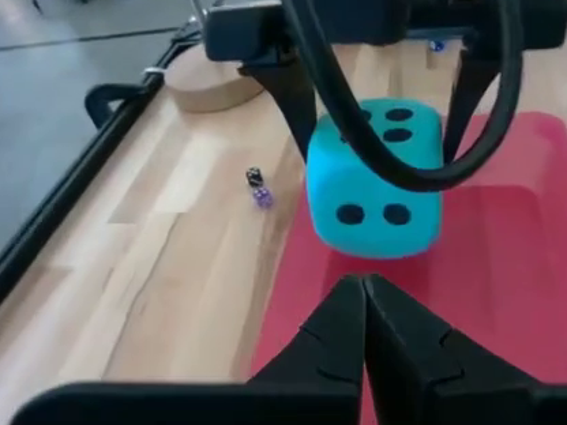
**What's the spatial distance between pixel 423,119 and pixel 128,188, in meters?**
roughly 0.331 m

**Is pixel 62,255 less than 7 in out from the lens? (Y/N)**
N

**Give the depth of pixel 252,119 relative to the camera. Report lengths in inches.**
roughly 20.4 in

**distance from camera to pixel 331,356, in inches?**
roughly 2.5 in

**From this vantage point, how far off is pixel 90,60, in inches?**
roughly 126.1 in

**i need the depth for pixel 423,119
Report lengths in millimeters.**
roughly 258 mm

